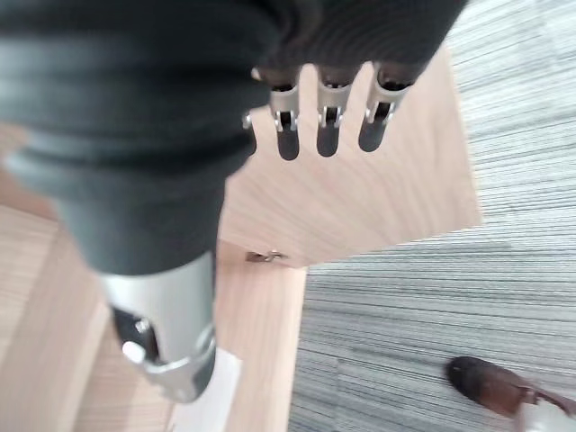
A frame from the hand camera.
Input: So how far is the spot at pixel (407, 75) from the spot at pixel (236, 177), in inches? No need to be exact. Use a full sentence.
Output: The 3D distance between the spot at pixel (407, 75) and the spot at pixel (236, 177) comes to 9 in.
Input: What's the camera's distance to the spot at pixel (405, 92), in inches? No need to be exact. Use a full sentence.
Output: The camera is separated from the spot at pixel (405, 92) by 5 in.
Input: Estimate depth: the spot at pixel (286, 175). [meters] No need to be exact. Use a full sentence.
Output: Seen from the camera, the spot at pixel (286, 175) lies at a depth of 0.31 m.
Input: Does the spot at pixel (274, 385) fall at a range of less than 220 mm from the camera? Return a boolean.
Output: False
